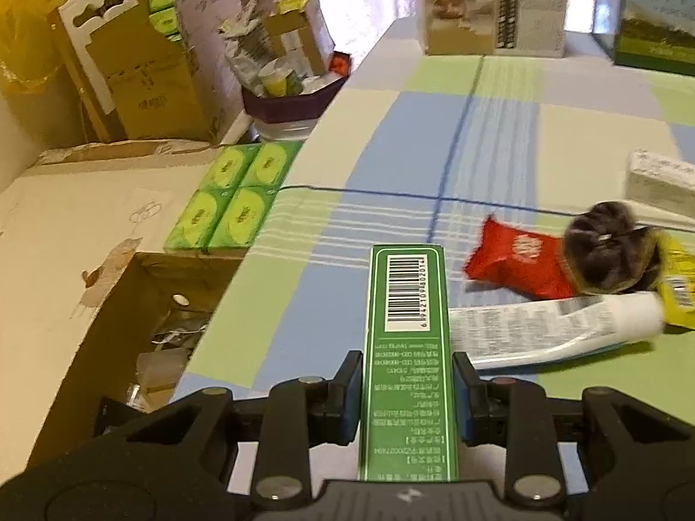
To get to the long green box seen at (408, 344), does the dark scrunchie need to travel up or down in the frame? Down
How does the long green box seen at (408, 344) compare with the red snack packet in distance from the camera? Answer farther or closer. Closer
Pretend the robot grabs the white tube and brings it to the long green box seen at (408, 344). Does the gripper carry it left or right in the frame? Left
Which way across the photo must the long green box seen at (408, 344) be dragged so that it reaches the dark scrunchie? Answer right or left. Right
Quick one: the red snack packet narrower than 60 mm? Yes
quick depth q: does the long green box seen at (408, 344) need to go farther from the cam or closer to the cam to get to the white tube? Farther
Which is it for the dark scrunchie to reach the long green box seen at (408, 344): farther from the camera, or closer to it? Closer
